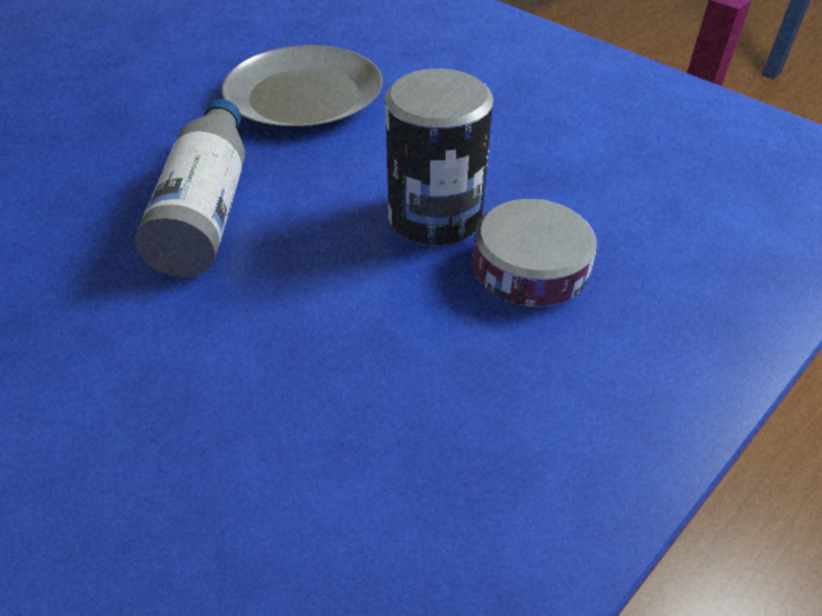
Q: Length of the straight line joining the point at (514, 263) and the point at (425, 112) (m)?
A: approximately 0.115 metres
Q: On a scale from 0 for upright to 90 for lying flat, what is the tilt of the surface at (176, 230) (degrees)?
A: approximately 0 degrees
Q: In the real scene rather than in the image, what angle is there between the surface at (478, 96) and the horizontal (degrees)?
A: approximately 1 degree
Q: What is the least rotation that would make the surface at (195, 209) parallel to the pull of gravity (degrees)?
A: approximately 54 degrees
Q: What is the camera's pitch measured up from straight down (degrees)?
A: approximately 44 degrees
